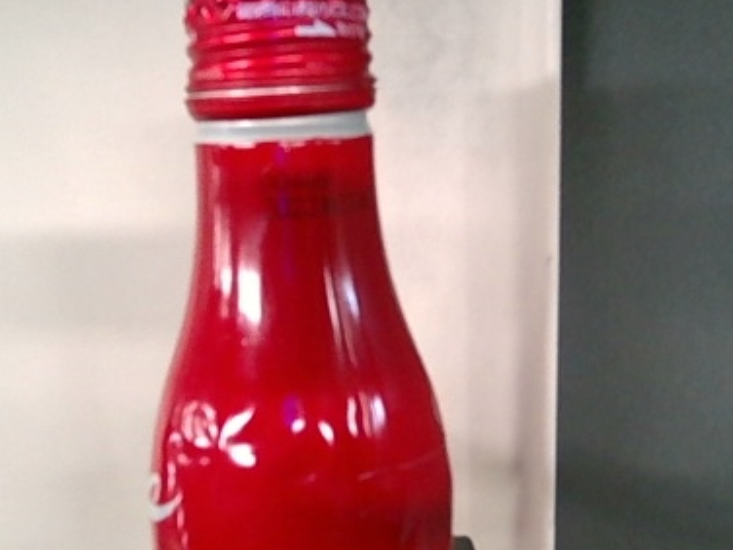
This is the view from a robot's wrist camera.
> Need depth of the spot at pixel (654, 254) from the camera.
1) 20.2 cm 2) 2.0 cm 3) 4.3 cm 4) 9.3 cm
1)
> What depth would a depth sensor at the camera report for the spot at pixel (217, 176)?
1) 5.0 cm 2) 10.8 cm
2)
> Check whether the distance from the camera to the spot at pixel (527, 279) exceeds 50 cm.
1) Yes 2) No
2)
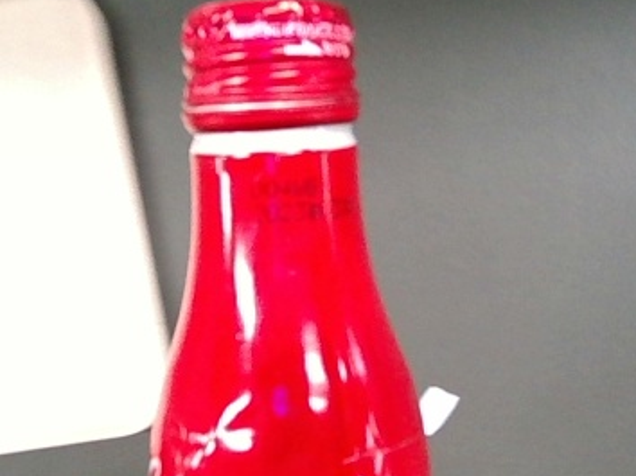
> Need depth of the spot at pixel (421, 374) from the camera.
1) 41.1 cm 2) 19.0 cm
1)
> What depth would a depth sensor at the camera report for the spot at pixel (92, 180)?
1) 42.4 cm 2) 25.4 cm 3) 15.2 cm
1)
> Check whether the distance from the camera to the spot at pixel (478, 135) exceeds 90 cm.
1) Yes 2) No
2)
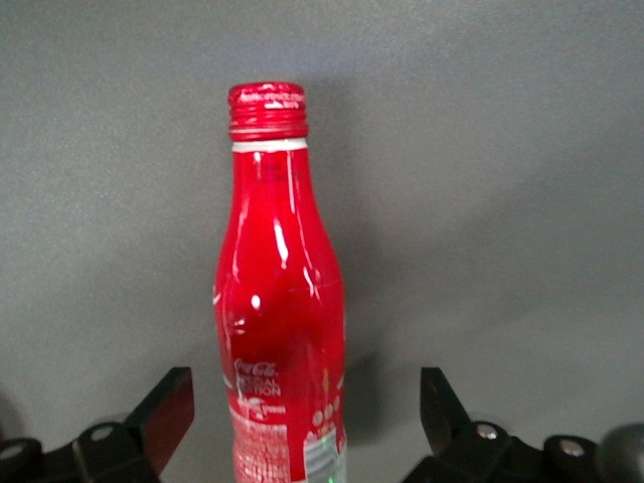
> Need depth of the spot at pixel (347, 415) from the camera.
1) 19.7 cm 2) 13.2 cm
1)
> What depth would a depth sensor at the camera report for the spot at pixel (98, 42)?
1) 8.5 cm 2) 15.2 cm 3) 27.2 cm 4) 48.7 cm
2)
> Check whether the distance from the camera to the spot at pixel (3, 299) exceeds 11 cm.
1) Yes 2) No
1)
